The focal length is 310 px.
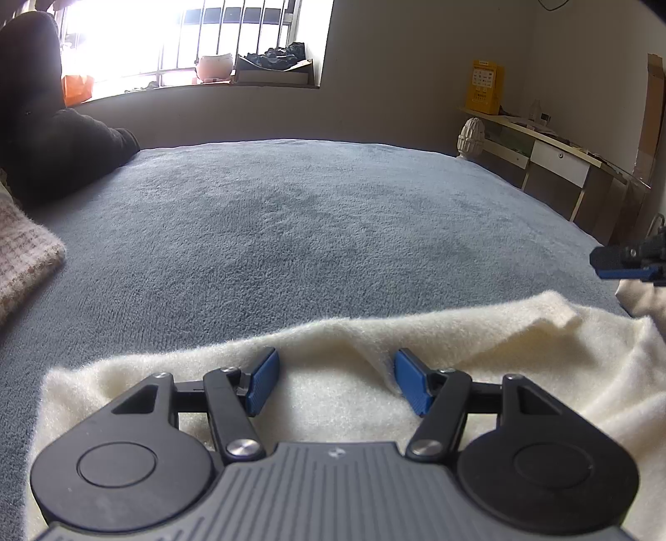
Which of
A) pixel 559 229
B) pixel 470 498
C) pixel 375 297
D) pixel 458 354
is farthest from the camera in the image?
pixel 559 229

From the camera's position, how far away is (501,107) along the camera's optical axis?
1.225 metres

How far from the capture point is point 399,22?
101.7cm

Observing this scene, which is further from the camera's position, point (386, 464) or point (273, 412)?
point (273, 412)

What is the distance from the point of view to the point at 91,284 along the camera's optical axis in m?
0.178

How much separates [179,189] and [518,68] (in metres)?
1.889

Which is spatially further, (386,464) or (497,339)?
(497,339)

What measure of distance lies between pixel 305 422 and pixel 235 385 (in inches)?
1.46

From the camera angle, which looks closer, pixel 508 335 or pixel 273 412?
pixel 273 412

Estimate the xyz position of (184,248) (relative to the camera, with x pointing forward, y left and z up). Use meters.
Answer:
(0.231, 0.122, 0.029)

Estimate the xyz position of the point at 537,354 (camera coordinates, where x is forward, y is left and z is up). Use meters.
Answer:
(0.164, -0.129, -0.045)

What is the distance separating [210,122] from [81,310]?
1244mm

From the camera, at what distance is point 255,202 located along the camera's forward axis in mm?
317

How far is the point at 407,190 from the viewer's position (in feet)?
1.360

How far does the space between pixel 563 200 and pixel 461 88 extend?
76.1cm

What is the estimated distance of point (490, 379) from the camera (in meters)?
0.152

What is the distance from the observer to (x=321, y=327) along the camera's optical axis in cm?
15.3

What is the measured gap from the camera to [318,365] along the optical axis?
0.478ft

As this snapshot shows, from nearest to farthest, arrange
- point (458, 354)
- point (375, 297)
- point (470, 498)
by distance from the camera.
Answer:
point (470, 498) → point (458, 354) → point (375, 297)

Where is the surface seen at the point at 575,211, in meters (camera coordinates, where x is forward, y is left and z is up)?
(0.901, -0.924, 0.280)

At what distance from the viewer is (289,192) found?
35.1 cm

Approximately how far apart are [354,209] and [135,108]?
1263 millimetres

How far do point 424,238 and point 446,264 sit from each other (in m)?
0.048
